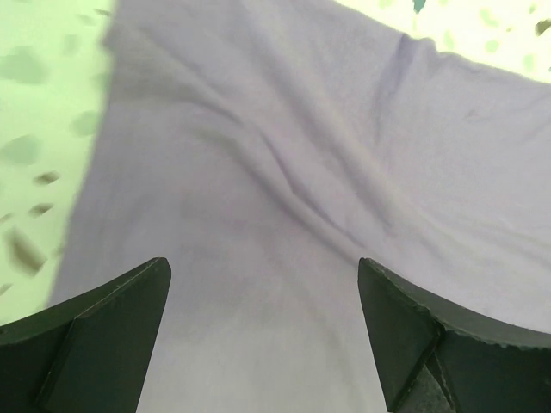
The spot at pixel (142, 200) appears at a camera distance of 22 centimeters.
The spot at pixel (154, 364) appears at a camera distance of 23 centimeters.
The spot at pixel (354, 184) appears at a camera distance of 25 centimeters.
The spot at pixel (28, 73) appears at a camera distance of 21 centimeters.
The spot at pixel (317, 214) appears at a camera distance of 24 centimeters.
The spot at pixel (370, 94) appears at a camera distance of 24 centimeters.
